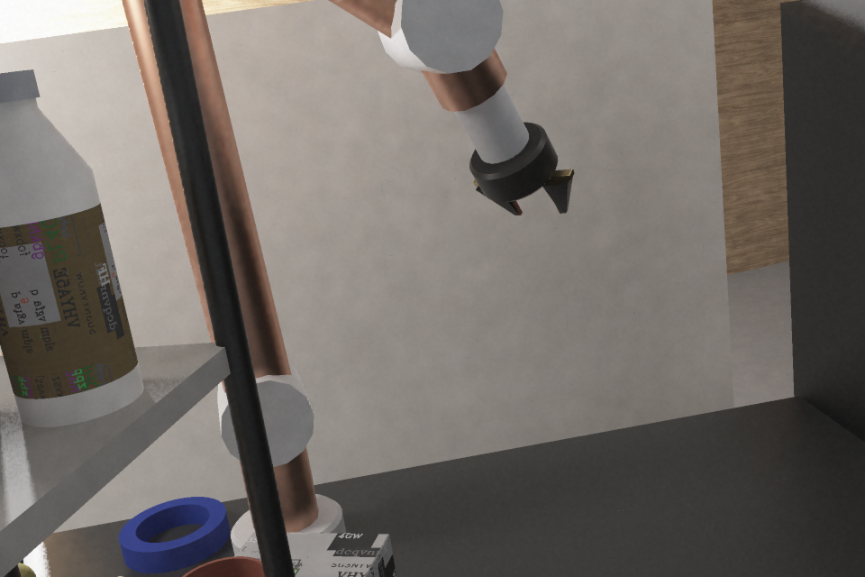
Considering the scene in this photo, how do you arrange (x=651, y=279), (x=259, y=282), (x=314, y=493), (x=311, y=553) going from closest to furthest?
(x=311, y=553) < (x=259, y=282) < (x=314, y=493) < (x=651, y=279)

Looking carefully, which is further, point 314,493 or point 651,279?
point 651,279

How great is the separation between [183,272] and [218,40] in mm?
300

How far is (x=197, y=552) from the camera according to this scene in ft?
3.01

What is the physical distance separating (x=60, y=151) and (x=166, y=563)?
1.923ft

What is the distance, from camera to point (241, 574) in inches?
29.00

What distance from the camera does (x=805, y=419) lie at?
1.04m

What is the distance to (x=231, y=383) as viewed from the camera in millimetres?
544

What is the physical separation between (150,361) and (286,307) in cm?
70.1

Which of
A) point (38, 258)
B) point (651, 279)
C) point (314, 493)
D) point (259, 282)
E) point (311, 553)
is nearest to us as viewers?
point (38, 258)

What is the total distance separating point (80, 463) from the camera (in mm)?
401

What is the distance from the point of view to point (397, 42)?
0.75 meters

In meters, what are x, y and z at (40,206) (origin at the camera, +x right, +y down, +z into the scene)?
(-0.181, -0.038, 0.424)

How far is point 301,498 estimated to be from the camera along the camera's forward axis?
879 mm

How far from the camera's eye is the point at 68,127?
3.741 feet

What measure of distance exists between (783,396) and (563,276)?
162.9 centimetres

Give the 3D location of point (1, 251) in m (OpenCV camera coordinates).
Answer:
(-0.200, -0.017, 0.426)

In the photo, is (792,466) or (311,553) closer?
(311,553)

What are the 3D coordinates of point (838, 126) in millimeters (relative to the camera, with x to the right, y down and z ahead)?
(406, -162, 920)

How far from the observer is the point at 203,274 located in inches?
20.82

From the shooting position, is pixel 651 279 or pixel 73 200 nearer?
pixel 73 200

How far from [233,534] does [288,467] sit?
96 millimetres

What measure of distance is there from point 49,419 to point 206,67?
411mm
